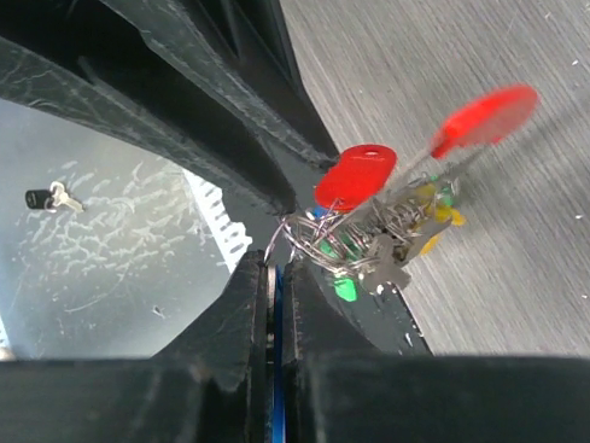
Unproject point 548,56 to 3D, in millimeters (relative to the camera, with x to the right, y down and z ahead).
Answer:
(159, -104, 324)

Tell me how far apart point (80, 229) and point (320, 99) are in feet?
0.983

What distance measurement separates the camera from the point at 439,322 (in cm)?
37.0

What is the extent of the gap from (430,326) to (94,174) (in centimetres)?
35.6

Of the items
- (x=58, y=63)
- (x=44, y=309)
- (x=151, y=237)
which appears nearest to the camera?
(x=58, y=63)

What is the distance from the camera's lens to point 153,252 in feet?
1.618

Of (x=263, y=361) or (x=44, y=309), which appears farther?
(x=44, y=309)

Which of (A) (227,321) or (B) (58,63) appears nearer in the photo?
(A) (227,321)

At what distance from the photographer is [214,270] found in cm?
46.1

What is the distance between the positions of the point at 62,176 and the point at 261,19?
1.480 feet

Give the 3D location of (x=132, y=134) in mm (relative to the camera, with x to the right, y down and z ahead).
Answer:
(-47, -25, 149)

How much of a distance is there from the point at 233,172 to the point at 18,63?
0.064m

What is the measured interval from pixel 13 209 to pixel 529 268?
0.542m

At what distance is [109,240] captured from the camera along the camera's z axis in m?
0.521

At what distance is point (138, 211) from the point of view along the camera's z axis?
0.500 metres

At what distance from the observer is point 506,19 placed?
33.3 cm

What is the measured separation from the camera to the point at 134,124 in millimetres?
146

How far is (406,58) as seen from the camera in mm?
367

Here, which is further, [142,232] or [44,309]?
[44,309]

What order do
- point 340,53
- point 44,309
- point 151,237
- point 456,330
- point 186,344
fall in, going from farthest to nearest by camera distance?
point 44,309 → point 151,237 → point 340,53 → point 456,330 → point 186,344

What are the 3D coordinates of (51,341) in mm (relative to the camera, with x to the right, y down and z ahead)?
(-271, 132, 579)

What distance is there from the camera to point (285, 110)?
5.64 inches

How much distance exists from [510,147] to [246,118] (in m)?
0.250
